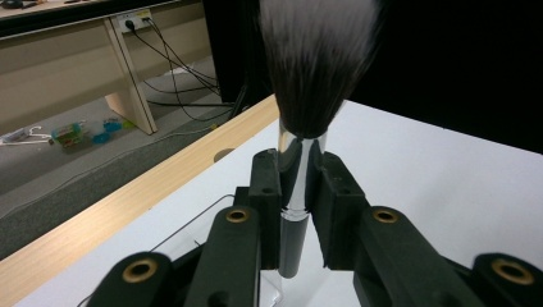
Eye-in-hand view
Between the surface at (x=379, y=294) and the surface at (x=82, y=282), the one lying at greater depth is the surface at (x=82, y=282).
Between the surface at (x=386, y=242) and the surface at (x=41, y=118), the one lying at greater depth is the surface at (x=41, y=118).
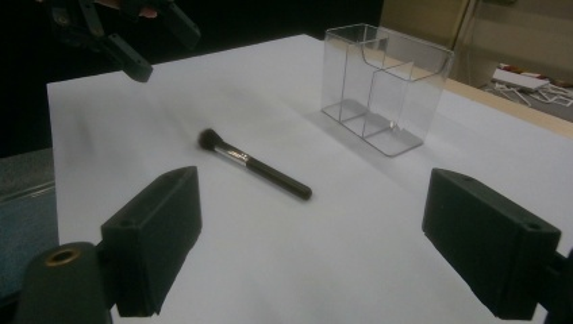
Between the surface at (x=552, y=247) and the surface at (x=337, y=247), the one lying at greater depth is the surface at (x=337, y=247).
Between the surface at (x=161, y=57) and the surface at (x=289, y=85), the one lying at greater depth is the surface at (x=161, y=57).
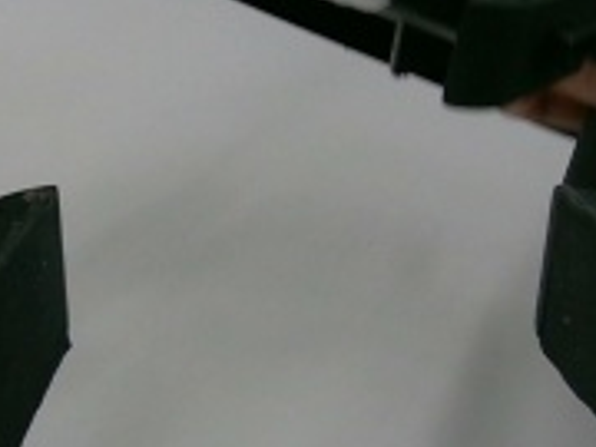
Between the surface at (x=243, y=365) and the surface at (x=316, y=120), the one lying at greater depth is the surface at (x=316, y=120).
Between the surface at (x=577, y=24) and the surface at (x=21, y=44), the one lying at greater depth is the surface at (x=21, y=44).
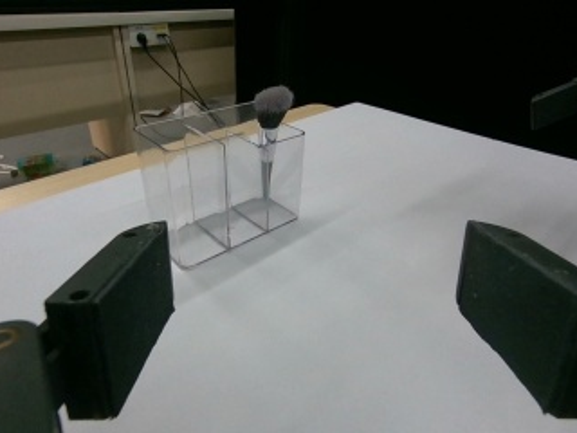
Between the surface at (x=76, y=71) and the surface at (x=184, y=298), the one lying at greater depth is the surface at (x=76, y=71).
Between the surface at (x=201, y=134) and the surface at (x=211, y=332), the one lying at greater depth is the surface at (x=201, y=134).
